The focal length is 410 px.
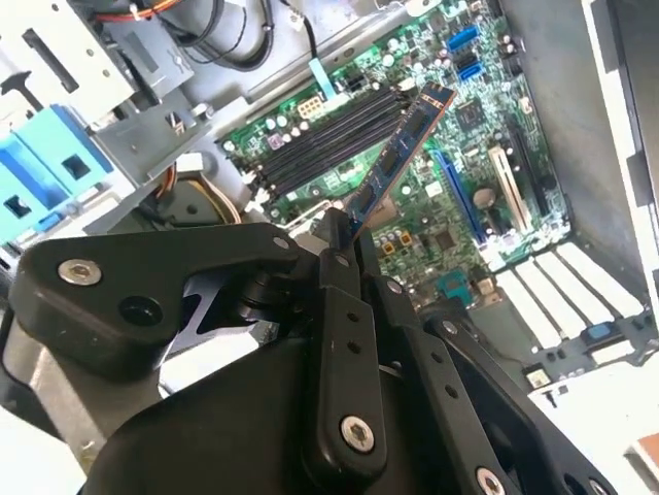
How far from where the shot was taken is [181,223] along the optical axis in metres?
0.40

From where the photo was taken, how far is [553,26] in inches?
9.97

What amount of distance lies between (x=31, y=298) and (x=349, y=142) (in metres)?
0.30

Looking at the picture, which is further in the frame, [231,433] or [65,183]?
[65,183]

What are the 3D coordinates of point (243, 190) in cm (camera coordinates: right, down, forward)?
(-8.0, -5.3, 38.1)

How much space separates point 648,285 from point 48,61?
34.5 centimetres

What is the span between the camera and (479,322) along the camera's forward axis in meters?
0.37

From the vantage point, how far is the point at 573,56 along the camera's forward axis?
24.9 cm

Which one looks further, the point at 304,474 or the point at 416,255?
the point at 416,255

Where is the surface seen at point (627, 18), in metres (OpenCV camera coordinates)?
(0.127, -0.097, 0.171)

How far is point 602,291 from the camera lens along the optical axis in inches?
12.99

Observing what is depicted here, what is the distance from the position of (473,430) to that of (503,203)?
13.41 inches

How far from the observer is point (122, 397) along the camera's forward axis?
65 millimetres

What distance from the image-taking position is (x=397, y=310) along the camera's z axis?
0.11 metres

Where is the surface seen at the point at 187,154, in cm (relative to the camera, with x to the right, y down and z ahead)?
(-11.5, -7.6, 33.1)

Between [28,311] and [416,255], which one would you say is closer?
[28,311]

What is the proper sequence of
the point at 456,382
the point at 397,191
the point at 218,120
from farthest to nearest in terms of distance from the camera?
the point at 397,191, the point at 218,120, the point at 456,382

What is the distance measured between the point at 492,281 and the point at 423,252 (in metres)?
0.07

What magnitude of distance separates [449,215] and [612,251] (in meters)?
0.14

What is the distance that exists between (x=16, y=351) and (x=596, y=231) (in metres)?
0.40

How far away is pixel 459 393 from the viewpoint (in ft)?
0.27

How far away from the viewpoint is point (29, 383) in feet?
0.23

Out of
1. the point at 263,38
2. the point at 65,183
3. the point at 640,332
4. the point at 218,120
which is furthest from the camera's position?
the point at 218,120
